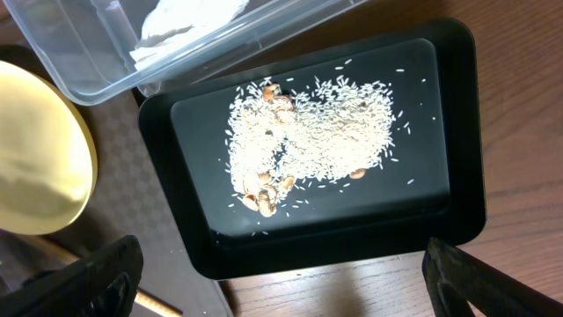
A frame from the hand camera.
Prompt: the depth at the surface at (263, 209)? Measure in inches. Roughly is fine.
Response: 12 inches

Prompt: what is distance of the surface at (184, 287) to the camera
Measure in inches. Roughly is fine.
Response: 13 inches

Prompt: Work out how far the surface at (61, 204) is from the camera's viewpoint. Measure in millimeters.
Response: 319 millimeters

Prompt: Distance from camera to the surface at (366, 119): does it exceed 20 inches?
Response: Nope

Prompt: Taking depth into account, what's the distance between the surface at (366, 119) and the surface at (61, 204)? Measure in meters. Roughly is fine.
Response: 0.34 meters

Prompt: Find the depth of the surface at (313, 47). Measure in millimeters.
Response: 251 millimeters

